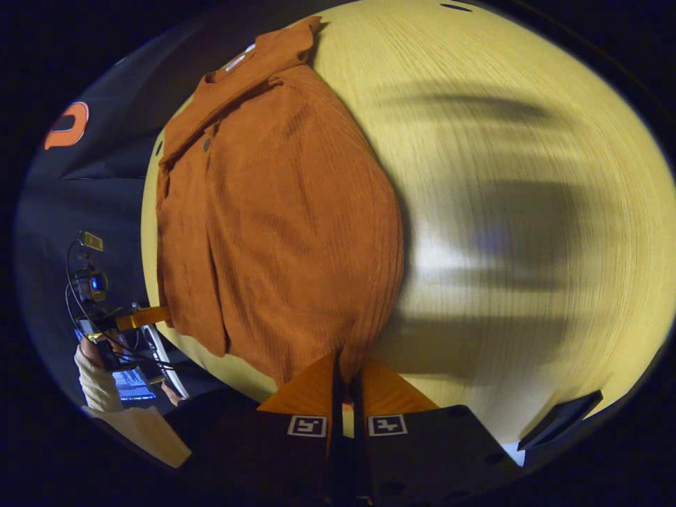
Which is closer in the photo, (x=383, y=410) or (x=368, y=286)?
(x=383, y=410)

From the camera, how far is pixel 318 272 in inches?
5.62

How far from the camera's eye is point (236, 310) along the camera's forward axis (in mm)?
181

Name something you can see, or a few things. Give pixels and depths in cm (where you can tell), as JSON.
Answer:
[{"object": "pale sleeve", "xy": [96, 384]}, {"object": "bare table", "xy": [529, 210], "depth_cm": 8.7}, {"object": "garment", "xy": [276, 210], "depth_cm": 15.5}]

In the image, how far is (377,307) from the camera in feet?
0.406

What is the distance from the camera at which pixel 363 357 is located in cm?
12.1

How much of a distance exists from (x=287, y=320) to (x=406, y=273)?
9.3 centimetres

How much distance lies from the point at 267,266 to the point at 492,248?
148mm

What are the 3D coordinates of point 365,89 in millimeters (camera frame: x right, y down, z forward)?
(19, -147, 133)

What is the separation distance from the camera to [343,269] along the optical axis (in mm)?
135

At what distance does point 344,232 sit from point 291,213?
0.042 meters

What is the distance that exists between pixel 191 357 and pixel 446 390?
0.424m

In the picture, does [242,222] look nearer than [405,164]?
No

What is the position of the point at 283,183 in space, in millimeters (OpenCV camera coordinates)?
(-39, -57, 151)

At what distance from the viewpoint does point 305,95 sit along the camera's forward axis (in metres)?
0.138

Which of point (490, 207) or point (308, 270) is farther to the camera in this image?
point (308, 270)

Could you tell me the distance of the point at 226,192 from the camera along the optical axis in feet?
0.585

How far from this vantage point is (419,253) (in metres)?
0.124
